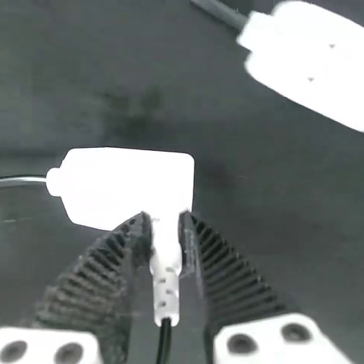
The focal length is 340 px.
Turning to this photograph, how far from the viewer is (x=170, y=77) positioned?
13.3 cm

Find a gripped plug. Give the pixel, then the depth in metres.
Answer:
(165, 284), 0.118 metres

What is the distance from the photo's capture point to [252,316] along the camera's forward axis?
0.084 m

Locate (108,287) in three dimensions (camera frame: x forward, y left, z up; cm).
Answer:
(9.3, 2.0, -2.8)

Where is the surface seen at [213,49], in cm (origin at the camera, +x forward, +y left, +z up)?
(13.1, -1.2, 5.0)

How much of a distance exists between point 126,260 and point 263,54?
93mm

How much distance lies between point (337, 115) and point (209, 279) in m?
0.093

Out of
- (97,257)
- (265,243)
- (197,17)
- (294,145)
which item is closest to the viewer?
(97,257)

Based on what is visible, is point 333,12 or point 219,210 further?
point 219,210

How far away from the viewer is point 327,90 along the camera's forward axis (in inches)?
5.48

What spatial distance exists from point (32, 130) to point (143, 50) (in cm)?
5.7

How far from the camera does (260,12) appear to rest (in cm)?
12.8

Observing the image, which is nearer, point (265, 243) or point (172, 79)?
point (172, 79)

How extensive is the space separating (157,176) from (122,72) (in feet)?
0.139

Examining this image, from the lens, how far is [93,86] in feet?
0.442

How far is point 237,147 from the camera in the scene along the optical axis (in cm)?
14.8

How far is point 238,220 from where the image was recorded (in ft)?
0.544

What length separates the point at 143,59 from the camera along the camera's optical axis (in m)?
0.130

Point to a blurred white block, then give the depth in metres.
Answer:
[333,63], 0.134 metres
